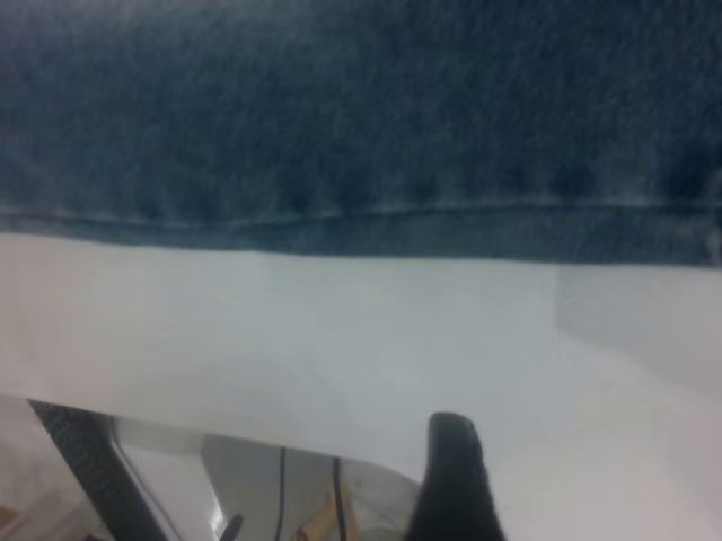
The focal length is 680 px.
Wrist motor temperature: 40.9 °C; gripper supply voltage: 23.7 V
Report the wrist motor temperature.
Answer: The wrist motor temperature is 40.9 °C.
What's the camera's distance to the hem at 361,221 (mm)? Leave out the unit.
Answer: 190
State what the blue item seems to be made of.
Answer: Denim cloth
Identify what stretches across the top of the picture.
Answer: It is a piece of dark blue denim fabric with a stitched edge.
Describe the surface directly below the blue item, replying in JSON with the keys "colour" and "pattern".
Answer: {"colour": "white", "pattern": "plain"}
